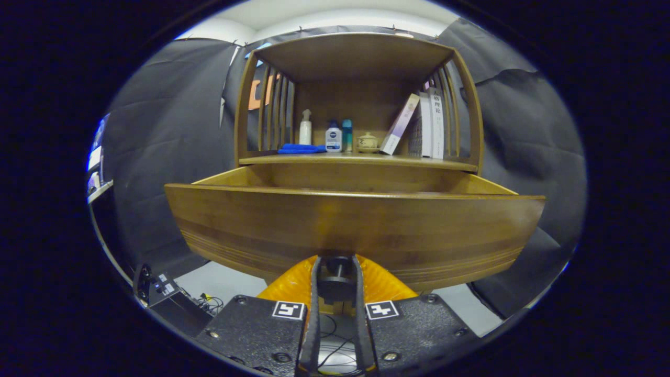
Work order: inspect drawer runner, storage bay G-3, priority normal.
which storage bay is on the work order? The work order lists storage bay G-3.
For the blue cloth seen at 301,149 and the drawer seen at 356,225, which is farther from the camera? the blue cloth
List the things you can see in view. A wooden cabinet with a drawer, a few bottles, a small jar, a folded blue cloth, some upright boxes or books, gripper fingers with square markers, dark curtains and some cables.
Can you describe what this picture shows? A fisheye view from a gripper facing a wooden cabinet with its drawer pulled open and bottles, a jar, a blue cloth and upright boxes or books on the shelf above.
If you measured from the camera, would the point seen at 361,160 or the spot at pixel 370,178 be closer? the point seen at 361,160
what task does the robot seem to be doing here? Opening or closing a drawer
